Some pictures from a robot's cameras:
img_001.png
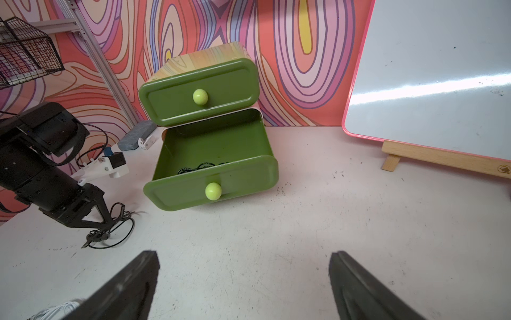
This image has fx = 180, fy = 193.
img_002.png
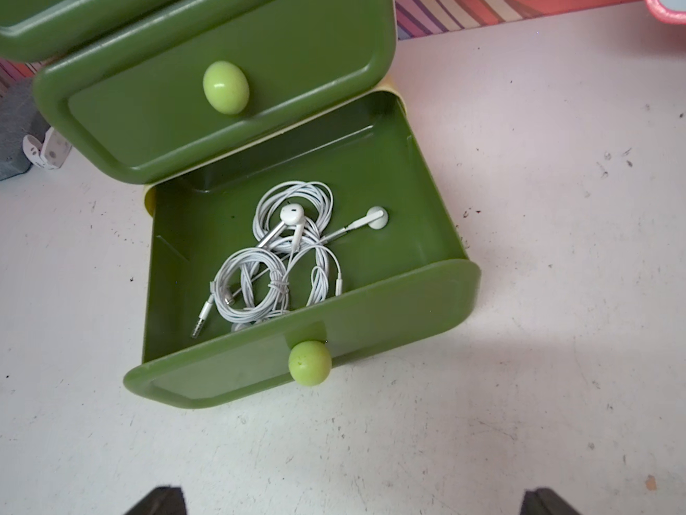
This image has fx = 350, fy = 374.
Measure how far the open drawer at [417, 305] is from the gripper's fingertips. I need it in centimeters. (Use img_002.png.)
About 10.6 centimeters
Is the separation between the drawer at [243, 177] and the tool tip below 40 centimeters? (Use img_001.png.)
Yep
